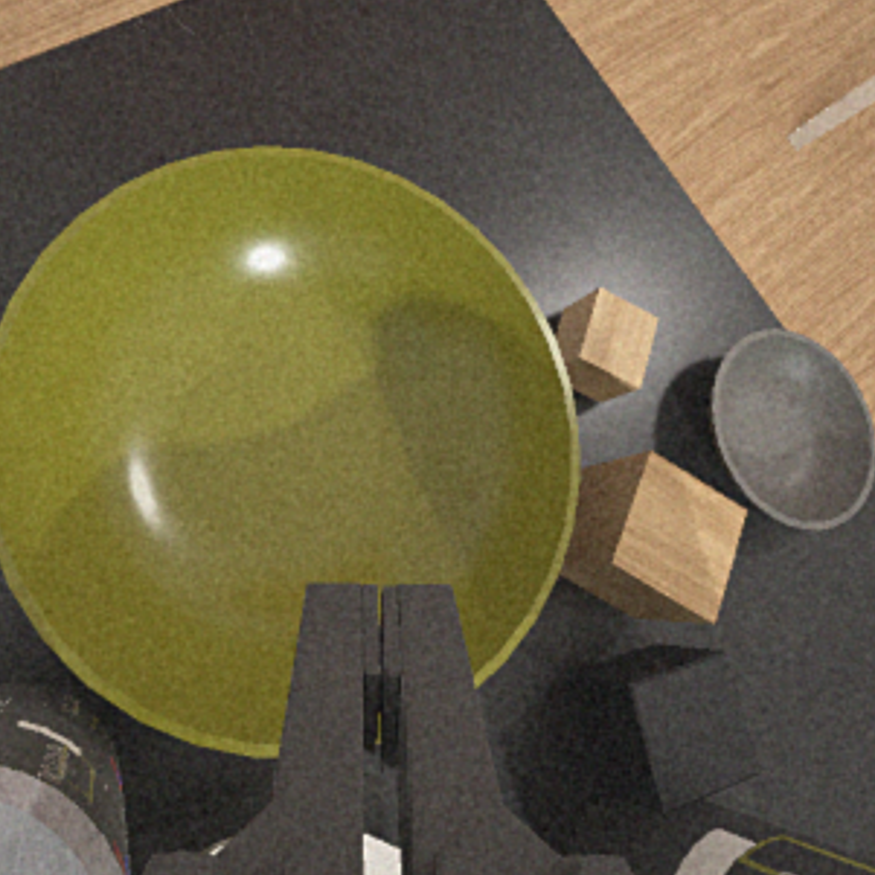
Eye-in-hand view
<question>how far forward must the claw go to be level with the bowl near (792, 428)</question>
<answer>about 19.8 cm</answer>
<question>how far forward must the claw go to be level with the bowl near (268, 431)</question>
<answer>about 13.6 cm</answer>
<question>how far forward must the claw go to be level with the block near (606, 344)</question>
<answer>about 17.2 cm</answer>
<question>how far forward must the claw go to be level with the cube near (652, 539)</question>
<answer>about 11.2 cm</answer>
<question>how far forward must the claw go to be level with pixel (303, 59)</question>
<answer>about 24.2 cm</answer>
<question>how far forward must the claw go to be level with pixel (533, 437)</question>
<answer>about 12.8 cm</answer>
